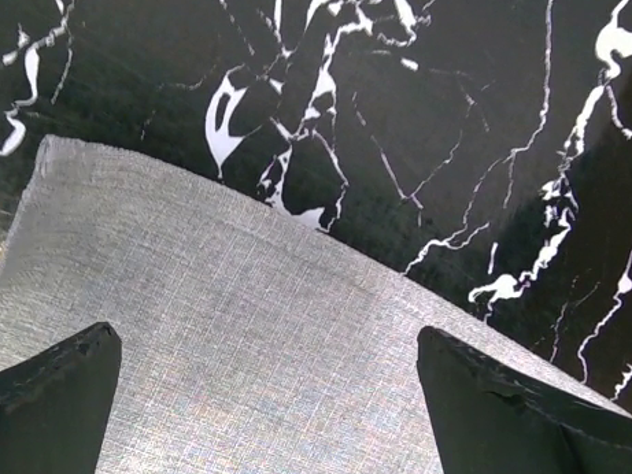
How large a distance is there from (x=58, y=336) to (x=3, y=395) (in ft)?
0.23

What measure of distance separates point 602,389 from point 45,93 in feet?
0.75

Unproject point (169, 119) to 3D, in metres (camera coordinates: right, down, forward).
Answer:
(-0.044, -0.035, 0.158)

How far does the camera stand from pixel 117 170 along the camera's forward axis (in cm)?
15.4

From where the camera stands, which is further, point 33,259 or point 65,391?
point 33,259

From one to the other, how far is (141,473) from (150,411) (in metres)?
0.02

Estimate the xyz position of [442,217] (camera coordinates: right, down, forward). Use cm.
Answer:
(4.3, -0.7, 19.0)

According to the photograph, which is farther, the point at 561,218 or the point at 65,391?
the point at 561,218

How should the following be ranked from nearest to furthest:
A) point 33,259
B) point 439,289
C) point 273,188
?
point 33,259 < point 273,188 < point 439,289

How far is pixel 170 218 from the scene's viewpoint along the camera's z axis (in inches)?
6.28

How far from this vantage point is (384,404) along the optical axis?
18.7 cm

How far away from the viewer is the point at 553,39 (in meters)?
0.20

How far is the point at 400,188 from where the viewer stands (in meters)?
0.18

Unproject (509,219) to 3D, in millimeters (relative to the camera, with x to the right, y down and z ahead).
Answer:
(70, -6, 199)

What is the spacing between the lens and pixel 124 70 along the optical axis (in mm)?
153

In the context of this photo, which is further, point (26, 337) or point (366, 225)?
point (366, 225)

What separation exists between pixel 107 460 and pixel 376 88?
0.15 meters

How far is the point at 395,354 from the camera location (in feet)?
0.61

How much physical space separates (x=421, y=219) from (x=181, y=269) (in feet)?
0.27

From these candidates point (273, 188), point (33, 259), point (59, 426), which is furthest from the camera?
point (273, 188)

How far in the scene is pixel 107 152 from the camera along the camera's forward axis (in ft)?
0.50

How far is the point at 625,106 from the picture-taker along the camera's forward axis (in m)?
0.21

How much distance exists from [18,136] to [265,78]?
0.07 m
